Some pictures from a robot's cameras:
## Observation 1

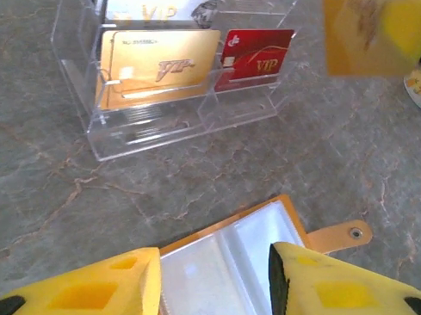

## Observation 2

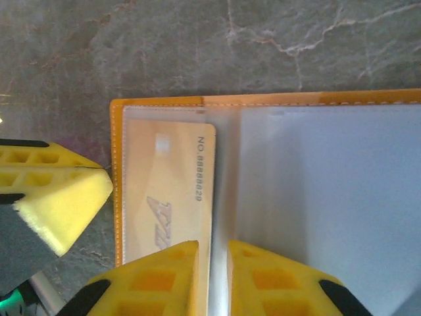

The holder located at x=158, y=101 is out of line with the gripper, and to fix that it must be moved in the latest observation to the right.
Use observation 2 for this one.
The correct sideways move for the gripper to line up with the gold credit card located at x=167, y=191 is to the left.
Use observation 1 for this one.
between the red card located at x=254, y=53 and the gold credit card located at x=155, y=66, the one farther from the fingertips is the red card.
